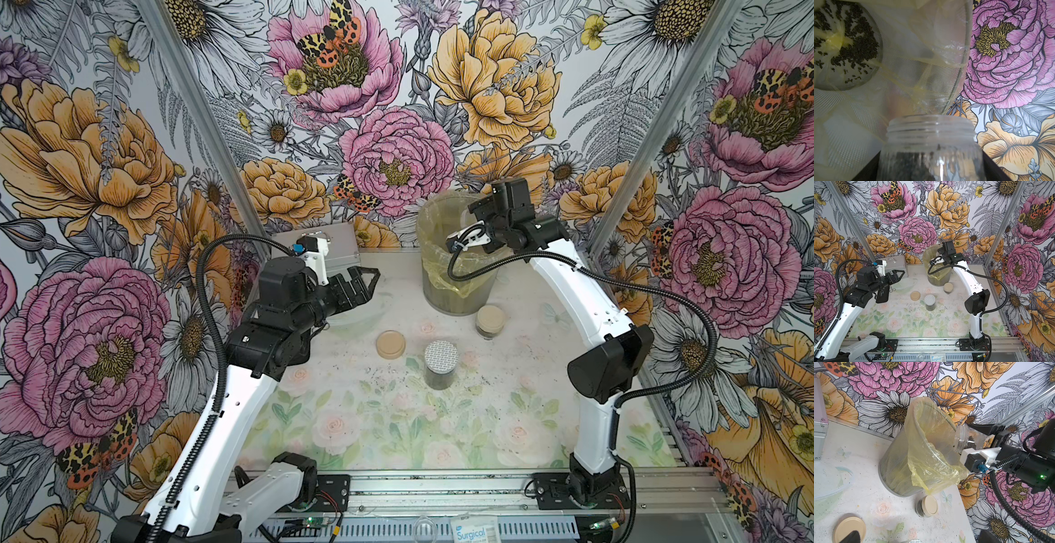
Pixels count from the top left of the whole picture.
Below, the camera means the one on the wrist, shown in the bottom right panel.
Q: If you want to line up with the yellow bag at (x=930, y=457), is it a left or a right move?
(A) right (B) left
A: A
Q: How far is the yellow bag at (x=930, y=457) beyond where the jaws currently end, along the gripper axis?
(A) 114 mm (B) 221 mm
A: B
